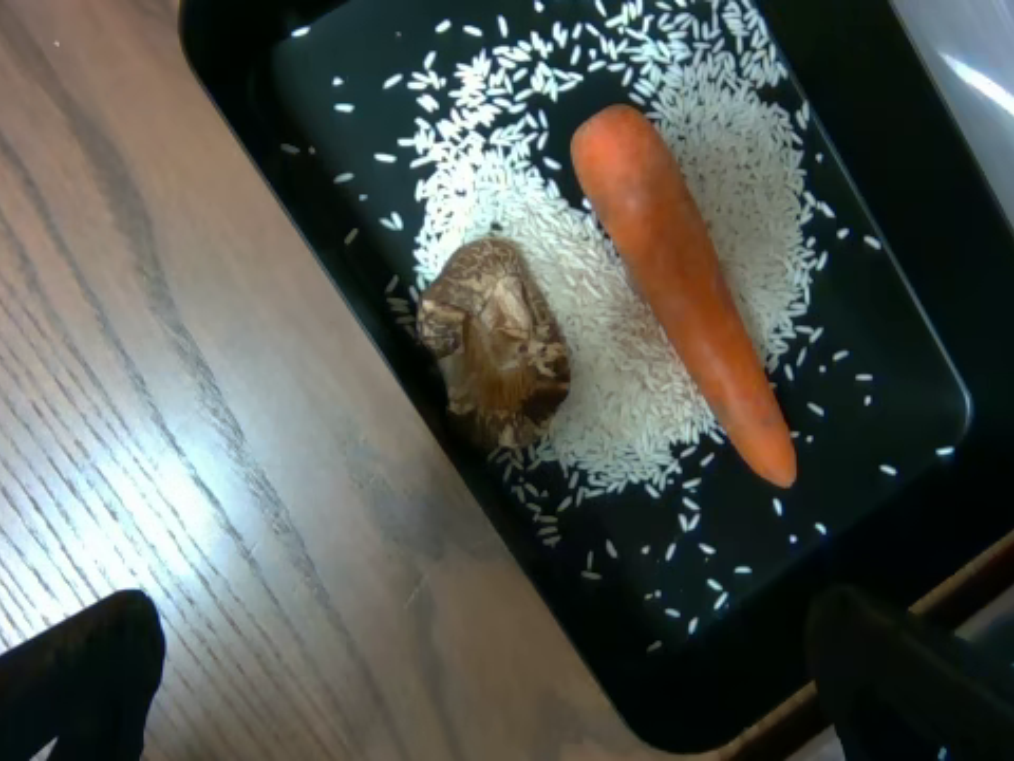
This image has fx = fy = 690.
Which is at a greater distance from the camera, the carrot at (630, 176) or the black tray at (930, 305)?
The black tray

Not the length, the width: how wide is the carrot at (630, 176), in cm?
2.4 cm

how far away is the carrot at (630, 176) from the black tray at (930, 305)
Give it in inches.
5.2 in

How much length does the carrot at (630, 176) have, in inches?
5.4 in

